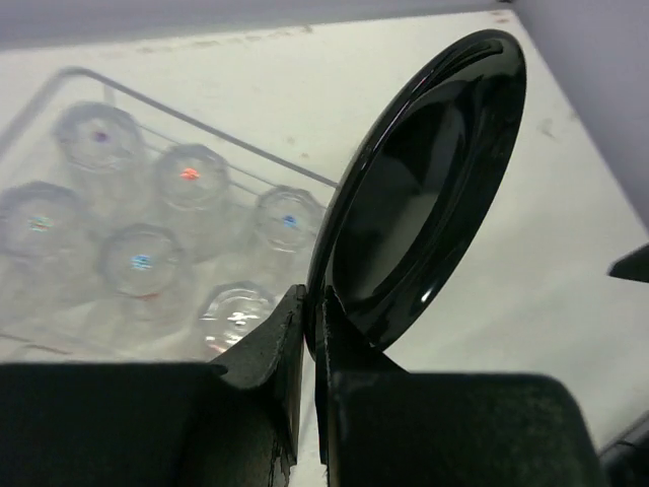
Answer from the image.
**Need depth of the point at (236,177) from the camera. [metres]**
Somewhere near 0.478 m.

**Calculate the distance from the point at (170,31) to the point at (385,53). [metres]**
roughly 0.314 m

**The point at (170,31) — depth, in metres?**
Maybe 0.517 m.

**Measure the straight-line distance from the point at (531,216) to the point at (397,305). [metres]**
Around 0.483 m, point to point.

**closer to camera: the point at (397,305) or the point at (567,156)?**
The point at (397,305) is the nearer one.

